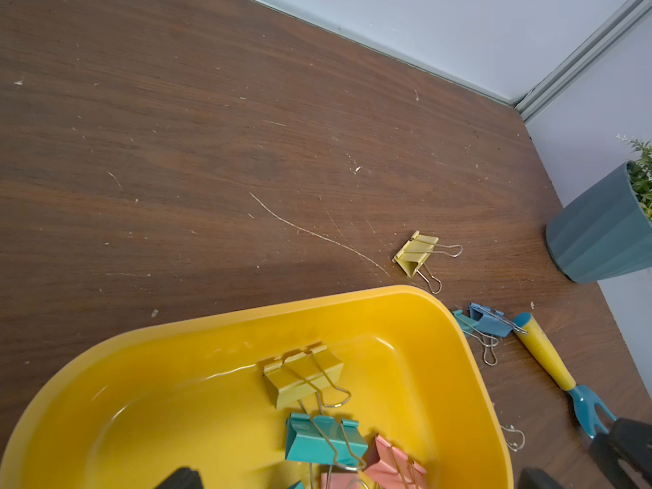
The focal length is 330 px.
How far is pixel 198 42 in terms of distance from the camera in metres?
0.341

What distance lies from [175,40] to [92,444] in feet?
1.011

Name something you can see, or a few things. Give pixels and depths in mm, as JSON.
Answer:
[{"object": "clips", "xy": [325, 439], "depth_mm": 199}]

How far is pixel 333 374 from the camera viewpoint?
0.229 meters

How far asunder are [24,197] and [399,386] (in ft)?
0.924

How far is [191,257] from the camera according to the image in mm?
243

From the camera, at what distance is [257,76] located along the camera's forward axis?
357mm

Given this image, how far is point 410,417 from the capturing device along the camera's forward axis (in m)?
0.252

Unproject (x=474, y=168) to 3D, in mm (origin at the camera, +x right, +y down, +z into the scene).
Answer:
(221, -103, 482)

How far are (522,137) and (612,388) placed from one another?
0.430 meters

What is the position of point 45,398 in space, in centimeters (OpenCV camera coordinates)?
(-10.2, 5.3, 12.4)

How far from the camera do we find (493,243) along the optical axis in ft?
1.379

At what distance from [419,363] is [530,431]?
0.170 m

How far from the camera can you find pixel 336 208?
32.5 centimetres

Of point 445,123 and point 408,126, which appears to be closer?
point 408,126

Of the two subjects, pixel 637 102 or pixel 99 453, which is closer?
pixel 99 453

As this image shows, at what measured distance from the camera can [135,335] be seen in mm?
146

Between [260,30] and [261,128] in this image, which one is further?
[260,30]
